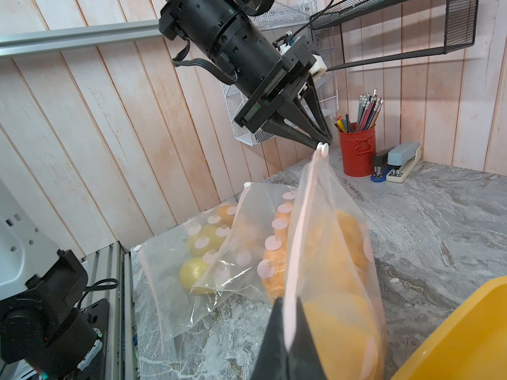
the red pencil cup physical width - 86 mm.
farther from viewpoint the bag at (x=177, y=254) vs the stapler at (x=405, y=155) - The stapler.
